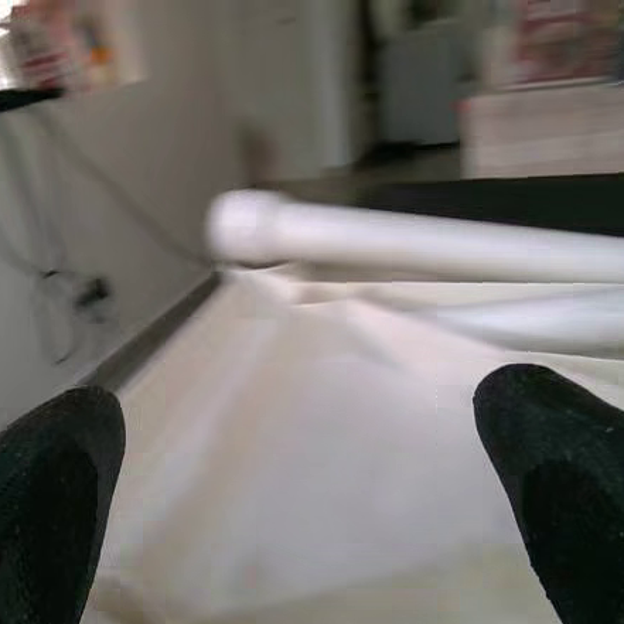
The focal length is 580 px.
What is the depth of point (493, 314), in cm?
24.5
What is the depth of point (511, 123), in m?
1.000
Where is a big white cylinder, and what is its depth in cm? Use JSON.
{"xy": [258, 227], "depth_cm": 32.6}
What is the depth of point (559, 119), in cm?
96.6
